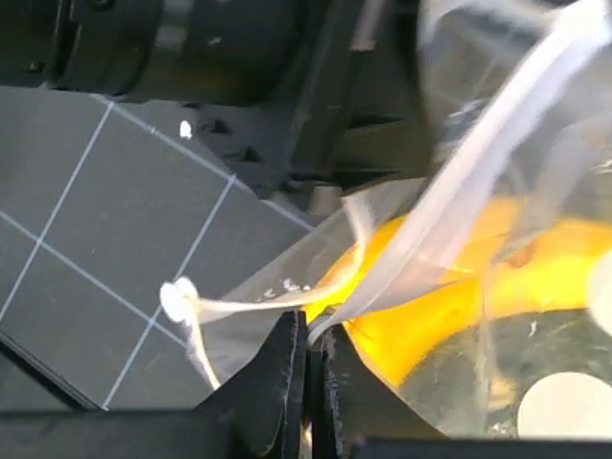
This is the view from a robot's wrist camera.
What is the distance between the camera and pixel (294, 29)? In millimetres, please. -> 149 millimetres
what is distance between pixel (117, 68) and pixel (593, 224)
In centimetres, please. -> 28.4 centimetres
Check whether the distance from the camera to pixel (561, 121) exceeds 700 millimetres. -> No
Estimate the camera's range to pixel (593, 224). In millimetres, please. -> 329 millimetres
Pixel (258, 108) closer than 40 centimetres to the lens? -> Yes
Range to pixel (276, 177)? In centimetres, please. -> 16.9 centimetres
